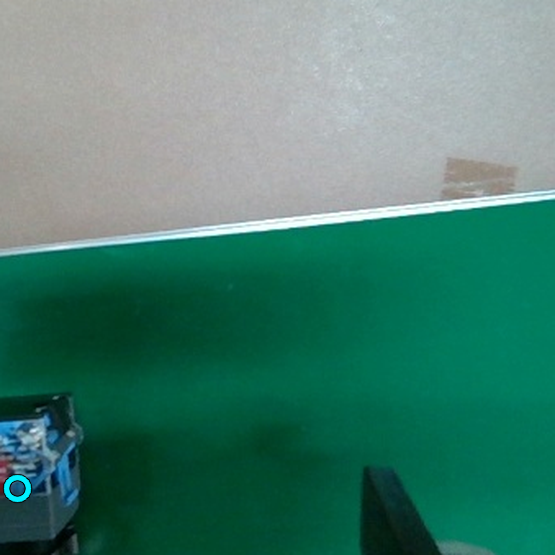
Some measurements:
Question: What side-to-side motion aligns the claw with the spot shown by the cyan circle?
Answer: 42 mm left

